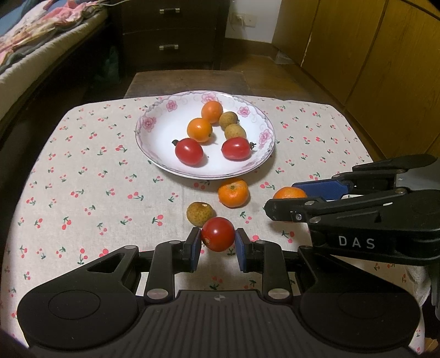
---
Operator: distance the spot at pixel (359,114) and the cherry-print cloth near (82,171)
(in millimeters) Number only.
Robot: 919
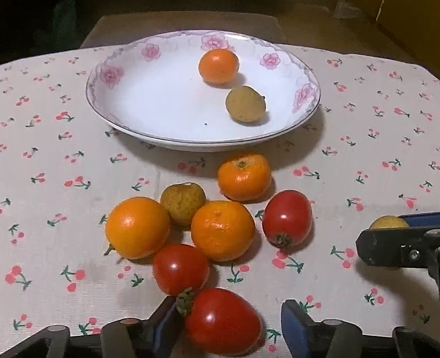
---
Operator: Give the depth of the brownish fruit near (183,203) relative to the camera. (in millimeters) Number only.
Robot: 187
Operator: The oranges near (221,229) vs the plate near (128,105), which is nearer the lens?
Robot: oranges
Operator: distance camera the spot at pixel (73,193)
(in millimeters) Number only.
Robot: 211
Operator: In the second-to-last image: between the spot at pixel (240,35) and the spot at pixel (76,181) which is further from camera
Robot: spot at pixel (240,35)
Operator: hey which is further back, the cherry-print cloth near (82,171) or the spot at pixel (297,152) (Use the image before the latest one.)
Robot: spot at pixel (297,152)
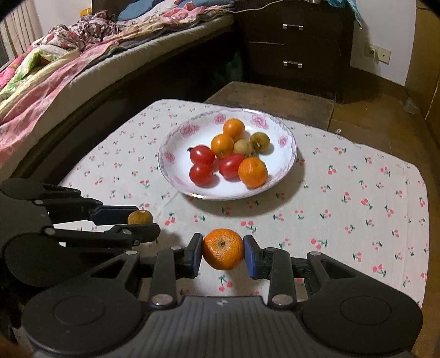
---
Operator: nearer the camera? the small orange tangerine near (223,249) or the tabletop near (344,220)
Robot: small orange tangerine
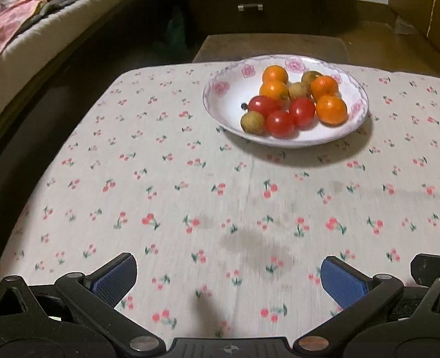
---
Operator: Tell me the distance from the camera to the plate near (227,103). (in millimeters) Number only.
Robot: 331
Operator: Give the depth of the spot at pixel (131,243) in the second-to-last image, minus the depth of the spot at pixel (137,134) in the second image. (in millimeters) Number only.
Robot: -65
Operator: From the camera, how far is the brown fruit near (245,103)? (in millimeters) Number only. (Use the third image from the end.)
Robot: 248
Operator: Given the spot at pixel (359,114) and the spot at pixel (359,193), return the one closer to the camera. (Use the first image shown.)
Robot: spot at pixel (359,193)
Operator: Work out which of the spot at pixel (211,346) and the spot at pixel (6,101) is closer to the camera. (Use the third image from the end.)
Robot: spot at pixel (211,346)
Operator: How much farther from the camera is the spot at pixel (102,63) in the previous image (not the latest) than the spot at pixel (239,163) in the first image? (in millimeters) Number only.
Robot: 82
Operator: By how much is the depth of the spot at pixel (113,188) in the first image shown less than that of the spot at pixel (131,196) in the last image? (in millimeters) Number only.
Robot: 45
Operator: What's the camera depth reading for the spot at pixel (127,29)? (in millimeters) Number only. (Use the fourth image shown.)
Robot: 610
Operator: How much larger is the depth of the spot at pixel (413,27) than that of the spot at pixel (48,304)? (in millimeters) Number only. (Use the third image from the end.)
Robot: 670
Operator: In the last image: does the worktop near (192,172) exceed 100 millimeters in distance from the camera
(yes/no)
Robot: yes
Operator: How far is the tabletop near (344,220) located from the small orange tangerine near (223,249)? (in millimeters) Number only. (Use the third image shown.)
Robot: 160
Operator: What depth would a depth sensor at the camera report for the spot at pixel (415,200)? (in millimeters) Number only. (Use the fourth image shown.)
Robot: 227
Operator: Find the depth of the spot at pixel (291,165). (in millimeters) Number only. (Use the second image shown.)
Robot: 243
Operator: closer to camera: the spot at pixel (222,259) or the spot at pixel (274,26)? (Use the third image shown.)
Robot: spot at pixel (222,259)
